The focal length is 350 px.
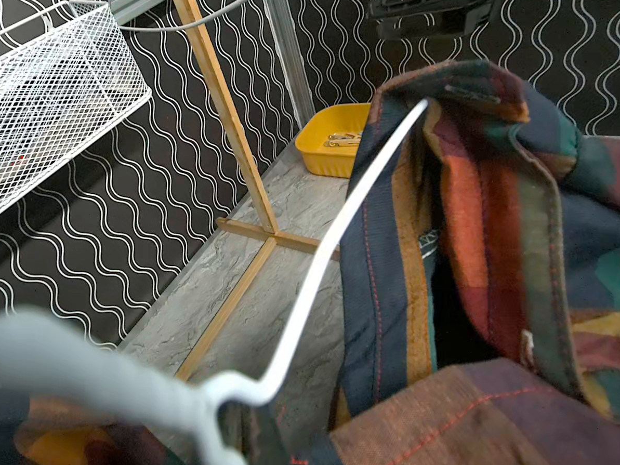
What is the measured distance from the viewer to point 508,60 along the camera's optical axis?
0.631 metres

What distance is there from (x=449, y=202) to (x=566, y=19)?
55.1 cm

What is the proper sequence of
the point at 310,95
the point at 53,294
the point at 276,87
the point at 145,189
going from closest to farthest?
the point at 53,294 → the point at 145,189 → the point at 276,87 → the point at 310,95

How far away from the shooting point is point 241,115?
2.345ft

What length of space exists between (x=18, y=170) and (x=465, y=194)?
0.362m

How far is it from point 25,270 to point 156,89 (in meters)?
0.328

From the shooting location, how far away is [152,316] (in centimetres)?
55.7

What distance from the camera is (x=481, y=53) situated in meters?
0.642

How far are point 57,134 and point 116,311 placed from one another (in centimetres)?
31.6

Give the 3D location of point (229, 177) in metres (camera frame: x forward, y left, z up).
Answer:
(0.719, 0.176, 0.111)

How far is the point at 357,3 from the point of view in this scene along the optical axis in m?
0.671

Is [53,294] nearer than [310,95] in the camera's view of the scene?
Yes

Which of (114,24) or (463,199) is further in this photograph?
(114,24)

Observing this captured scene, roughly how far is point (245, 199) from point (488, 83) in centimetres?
62.1

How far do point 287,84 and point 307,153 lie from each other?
243 millimetres

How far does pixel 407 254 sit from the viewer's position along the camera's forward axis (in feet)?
0.557

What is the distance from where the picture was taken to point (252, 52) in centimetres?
70.6

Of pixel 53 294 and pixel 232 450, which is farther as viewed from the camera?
pixel 53 294

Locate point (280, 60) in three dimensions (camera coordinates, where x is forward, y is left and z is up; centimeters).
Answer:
(78.4, 7.3, 37.5)

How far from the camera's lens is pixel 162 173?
57.5cm

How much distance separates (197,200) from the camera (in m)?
0.652

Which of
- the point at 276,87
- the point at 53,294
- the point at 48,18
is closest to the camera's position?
the point at 48,18

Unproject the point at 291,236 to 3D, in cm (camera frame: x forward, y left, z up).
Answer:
(59.2, 3.7, -0.3)
